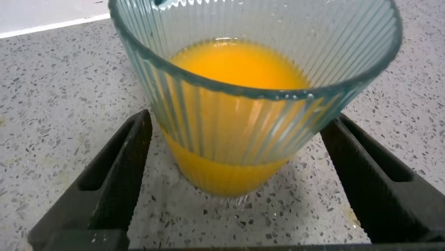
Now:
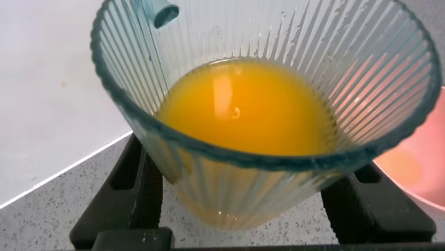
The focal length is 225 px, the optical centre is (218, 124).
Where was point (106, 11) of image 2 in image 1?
out of view
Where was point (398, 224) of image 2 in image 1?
on the gripper
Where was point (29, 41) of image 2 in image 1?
out of view
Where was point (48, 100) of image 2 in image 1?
out of view
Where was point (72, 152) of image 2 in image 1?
out of view
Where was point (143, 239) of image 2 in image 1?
on the gripper
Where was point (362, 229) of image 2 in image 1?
on the gripper
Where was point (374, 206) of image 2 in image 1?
on the gripper
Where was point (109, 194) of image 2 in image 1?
on the gripper
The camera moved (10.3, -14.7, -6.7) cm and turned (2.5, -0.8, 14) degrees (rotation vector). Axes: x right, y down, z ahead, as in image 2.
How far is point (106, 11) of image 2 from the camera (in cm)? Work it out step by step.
In image 1: out of view, so can't triangulate
Depth ≈ 6.9 cm
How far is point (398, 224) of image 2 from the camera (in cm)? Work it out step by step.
In image 1: it moves with the camera, so can't triangulate
Depth ≈ 6.2 cm
